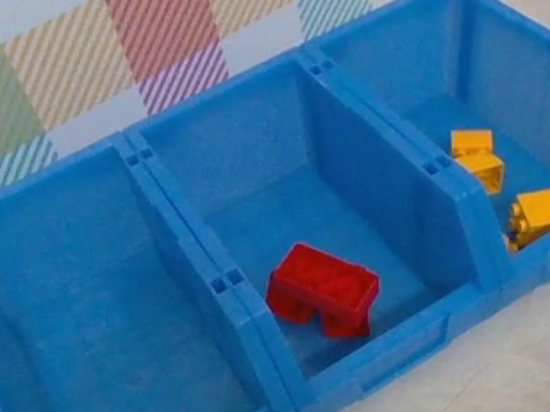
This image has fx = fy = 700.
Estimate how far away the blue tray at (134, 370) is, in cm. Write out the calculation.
Actual span ≈ 24.6 cm
Edge pixels: (216, 87), (383, 382)
Span in the image = √((383 - 216)² + (382 - 87)²) = 339 px
Distance from the camera = focal length × actual span / span in the image = 700 × 24.6 / 339 = 50.8 cm
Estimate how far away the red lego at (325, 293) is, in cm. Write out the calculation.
Actual span ≈ 7.0 cm
Edge pixels: (271, 272), (368, 310)
Span in the image = √((368 - 271)² + (310 - 272)²) = 104 px
Distance from the camera = focal length × actual span / span in the image = 700 × 7.0 / 104 = 47.1 cm
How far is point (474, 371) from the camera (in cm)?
46.8
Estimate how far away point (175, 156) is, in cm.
53.7
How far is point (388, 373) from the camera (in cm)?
44.7
